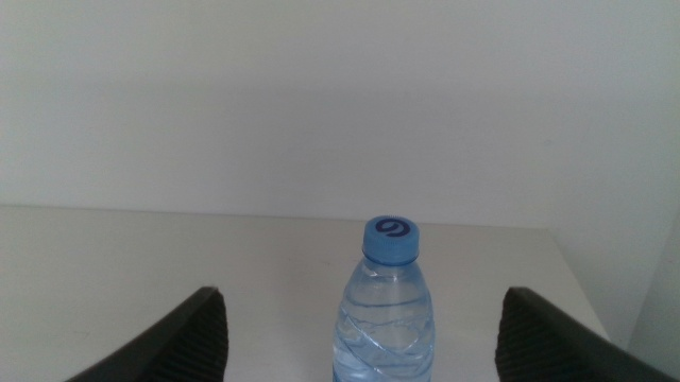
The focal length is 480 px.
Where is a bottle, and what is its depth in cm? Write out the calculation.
Pixel: (388, 309)
Opposite edges: (342, 298), (430, 298)
Size in pixels = 430 - 342 = 88 px
Real size ≈ 5.1 cm
Distance from the camera = focal length × real size / size in pixels = 480 × 5.1 / 88 = 27.8 cm
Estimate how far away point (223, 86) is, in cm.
53.1
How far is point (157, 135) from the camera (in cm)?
56.4
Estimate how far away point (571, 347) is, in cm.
8.7
